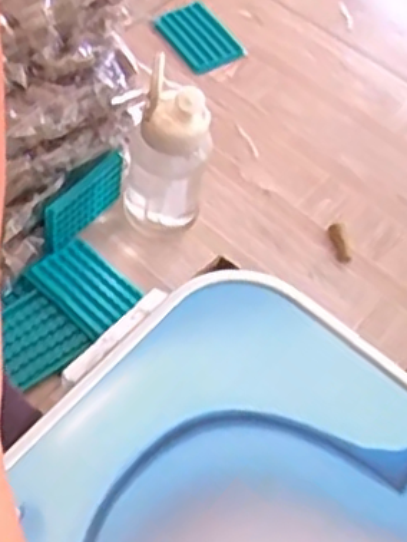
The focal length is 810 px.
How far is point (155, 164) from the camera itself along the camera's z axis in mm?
879

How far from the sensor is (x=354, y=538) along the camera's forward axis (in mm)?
309

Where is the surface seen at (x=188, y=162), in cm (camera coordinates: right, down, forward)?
(-1.7, -11.8, 88.3)

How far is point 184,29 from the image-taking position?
1184 mm

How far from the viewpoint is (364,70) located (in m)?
1.196

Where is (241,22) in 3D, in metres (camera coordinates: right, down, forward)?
(0.056, -0.370, 1.202)

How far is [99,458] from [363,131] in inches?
33.50

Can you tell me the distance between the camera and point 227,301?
1.182ft

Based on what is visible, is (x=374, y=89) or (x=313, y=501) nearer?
(x=313, y=501)

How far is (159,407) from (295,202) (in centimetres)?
73.6

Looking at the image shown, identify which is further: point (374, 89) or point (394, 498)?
point (374, 89)

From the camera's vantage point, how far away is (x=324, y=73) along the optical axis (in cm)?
117.3

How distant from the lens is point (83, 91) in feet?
2.800

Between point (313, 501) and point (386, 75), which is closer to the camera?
point (313, 501)

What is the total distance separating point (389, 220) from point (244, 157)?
203 mm

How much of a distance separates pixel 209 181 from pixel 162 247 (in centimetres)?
10.9

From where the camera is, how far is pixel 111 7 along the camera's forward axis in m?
0.821

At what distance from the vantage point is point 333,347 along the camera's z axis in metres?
0.353

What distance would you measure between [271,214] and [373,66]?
330 mm

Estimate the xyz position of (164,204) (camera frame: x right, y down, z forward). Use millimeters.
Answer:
(-46, -78, 947)

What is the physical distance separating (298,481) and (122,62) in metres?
0.672
